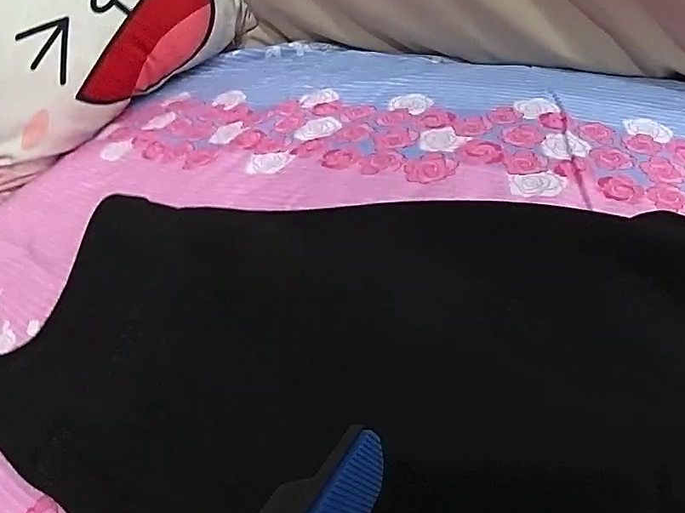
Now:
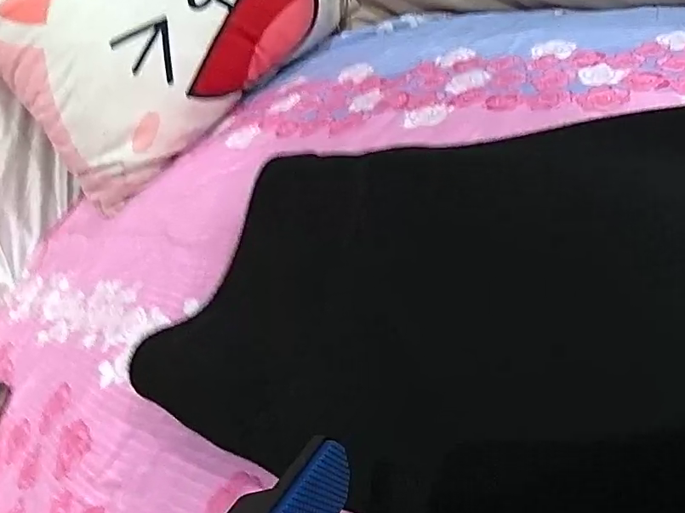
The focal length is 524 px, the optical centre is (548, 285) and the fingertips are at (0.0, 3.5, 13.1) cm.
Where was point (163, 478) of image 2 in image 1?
out of view
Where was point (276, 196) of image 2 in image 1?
[106, 235]
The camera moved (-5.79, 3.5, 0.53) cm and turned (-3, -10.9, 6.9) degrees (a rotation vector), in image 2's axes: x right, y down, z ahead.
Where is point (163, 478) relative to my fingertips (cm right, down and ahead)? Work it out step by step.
Same point in image 1: out of view, so can't triangulate
Depth by eye ~ 16.4 cm
Right of the camera ~ -16.1 cm
Down from the camera ~ 8.1 cm
From the fingertips = (right, down, depth) - fingertips = (-16.1, 8.1, 16.4) - (0.0, 3.5, 13.1) = (-16.1, 4.6, 3.3) cm
Between the fingers? no
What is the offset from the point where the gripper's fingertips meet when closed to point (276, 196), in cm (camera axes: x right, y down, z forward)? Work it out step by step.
Same point in image 1: (106, 235)
Lens distortion: too large to triangulate
Depth by eye ~ 23.6 cm
Right of the camera ~ -13.7 cm
Down from the camera ~ -4.5 cm
From the fingertips = (right, down, depth) - fingertips = (-13.7, -4.5, 23.6) - (0.0, 3.5, 13.1) = (-13.7, -8.0, 10.5) cm
Between the fingers? no
